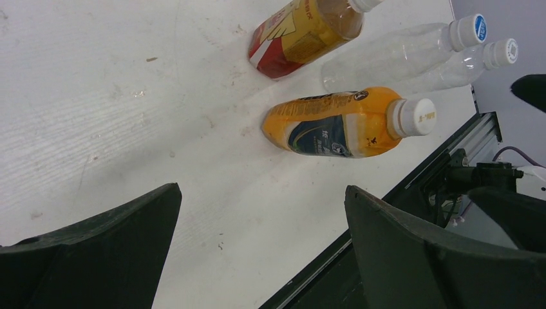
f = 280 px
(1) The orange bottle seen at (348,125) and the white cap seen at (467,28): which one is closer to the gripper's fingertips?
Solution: the orange bottle
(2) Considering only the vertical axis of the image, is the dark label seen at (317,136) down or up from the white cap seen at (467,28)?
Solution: down
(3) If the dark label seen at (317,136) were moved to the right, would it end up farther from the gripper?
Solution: yes
